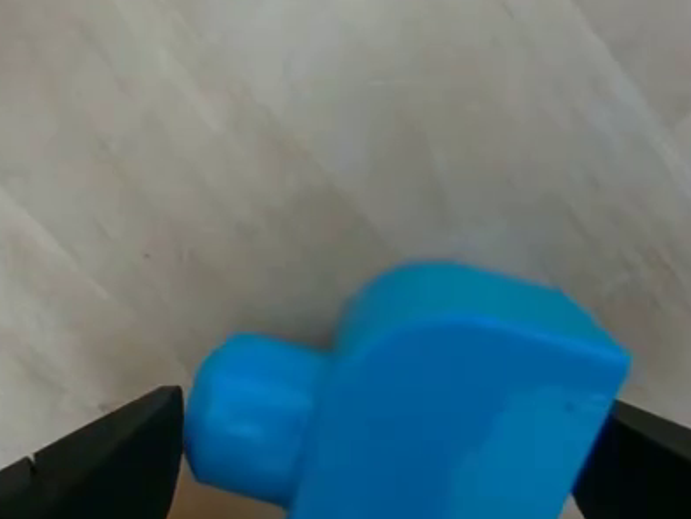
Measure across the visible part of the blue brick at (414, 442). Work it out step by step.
Real size ≈ 5.9 cm
Endpoints: (185, 442), (595, 442)
Size in the image = 595 − 185 = 410 px
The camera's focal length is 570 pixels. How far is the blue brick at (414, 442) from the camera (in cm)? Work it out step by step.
Depth = focal length × real size / size in the image = 570 × 5.9 / 410 = 8.2 cm
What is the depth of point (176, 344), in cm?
11.2
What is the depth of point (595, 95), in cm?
9.0
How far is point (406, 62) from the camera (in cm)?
9.2
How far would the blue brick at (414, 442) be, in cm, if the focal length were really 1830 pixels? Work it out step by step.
Depth = focal length × real size / size in the image = 1830 × 5.9 / 410 = 26.3 cm
